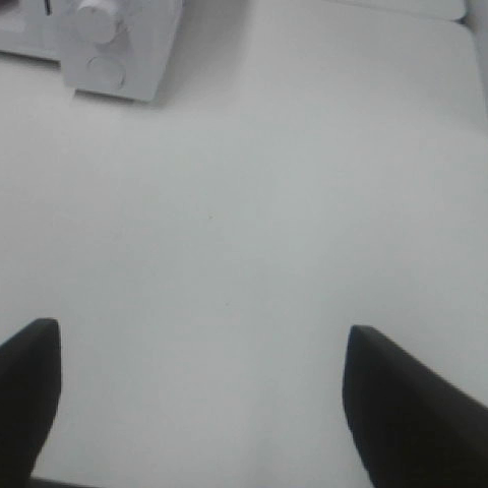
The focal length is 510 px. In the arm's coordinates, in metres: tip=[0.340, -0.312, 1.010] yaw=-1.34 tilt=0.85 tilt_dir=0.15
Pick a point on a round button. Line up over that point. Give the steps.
Round button: pixel (98, 17)
Spot straight below the gripper: (164, 449)
Offset right in the picture ~ -0.067 m
Offset up in the picture ~ 0.317 m
Picture right, in the arm's axes = (cos(yaw), sin(yaw)) = (cos(-1.34), sin(-1.34)) = (0.229, -0.973)
Picture up, in the arm's axes = (-sin(yaw), cos(yaw)) = (0.973, 0.229)
Move = offset right * picture right + offset up * picture up = -0.067 * (0.229, -0.973) + 0.317 * (0.973, 0.229) = (0.293, 0.138) m
Goal = tip + move = (0.340, -0.312) + (0.293, 0.138) = (0.633, -0.174) m
Distance to move = sqrt(0.293**2 + 0.138**2) = 0.324 m
Lined up already (within 0.02 m)? 0.324 >= 0.02, so no
